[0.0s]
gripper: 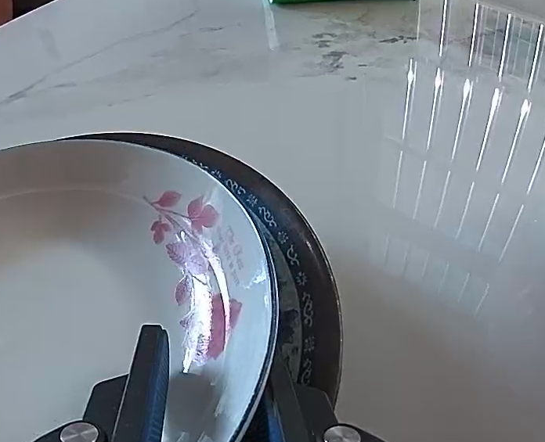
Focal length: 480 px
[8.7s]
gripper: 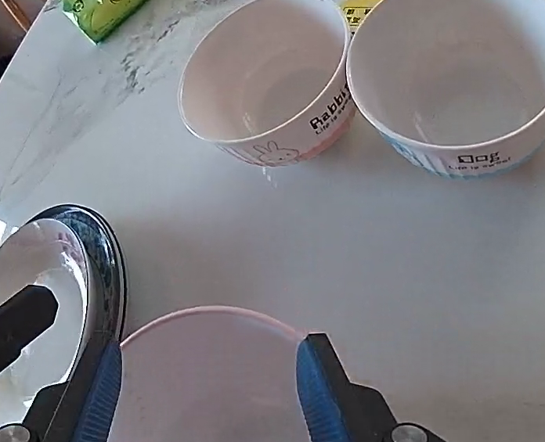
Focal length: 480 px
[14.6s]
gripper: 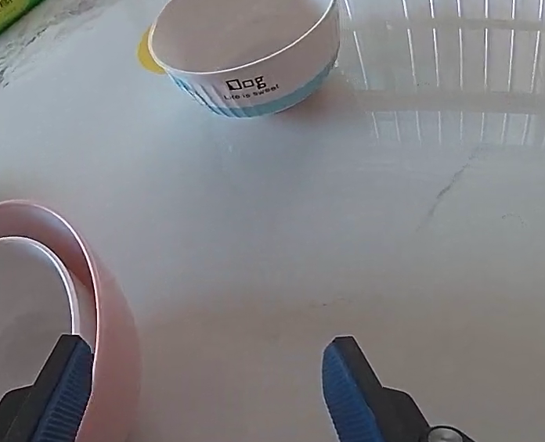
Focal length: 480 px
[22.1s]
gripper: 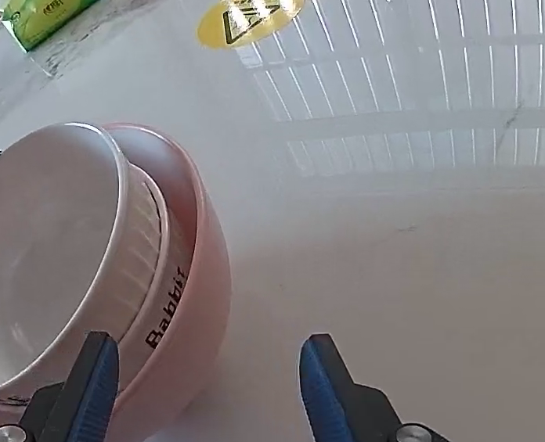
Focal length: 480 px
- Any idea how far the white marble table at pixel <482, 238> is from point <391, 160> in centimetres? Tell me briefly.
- Straight line: 6.5 cm.
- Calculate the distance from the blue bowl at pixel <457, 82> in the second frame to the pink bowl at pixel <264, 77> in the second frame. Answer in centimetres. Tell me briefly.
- Estimated: 13.0 cm.
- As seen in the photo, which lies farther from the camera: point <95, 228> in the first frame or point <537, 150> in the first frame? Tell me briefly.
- My answer is point <537, 150> in the first frame.
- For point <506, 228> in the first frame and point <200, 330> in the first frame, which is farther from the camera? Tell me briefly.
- Point <506, 228> in the first frame, it's more distant.
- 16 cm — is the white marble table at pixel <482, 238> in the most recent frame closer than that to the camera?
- nope
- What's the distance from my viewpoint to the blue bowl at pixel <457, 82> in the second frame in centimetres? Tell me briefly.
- 26.7 cm.
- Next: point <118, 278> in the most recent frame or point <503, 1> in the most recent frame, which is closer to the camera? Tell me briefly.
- It looks like point <118, 278> in the most recent frame is nearer.
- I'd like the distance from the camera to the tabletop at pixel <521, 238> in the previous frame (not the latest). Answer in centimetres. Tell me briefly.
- It's roughly 20.9 cm from the lens.
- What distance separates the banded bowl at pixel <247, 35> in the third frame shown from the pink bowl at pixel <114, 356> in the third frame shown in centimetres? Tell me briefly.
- My estimate is 23.3 cm.
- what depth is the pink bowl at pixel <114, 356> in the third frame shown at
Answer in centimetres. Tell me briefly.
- 15.7 cm.
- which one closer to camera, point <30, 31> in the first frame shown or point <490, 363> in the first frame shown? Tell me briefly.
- Point <490, 363> in the first frame shown, by the look of it.
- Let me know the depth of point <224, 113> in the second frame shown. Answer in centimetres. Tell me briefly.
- 31.0 cm, roughly.
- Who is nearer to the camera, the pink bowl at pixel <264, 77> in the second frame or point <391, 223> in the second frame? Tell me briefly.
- It's point <391, 223> in the second frame.
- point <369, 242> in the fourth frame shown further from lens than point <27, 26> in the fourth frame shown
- nope
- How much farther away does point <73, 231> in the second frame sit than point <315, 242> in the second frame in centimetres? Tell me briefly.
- Point <73, 231> in the second frame is farther by 5.1 cm.
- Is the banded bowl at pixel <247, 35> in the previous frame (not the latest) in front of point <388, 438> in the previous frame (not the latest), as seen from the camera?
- nope
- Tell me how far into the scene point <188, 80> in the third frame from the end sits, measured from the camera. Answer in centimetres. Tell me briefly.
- That's 29.6 cm.
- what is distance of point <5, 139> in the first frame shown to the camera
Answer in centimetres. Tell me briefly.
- 26.5 cm.
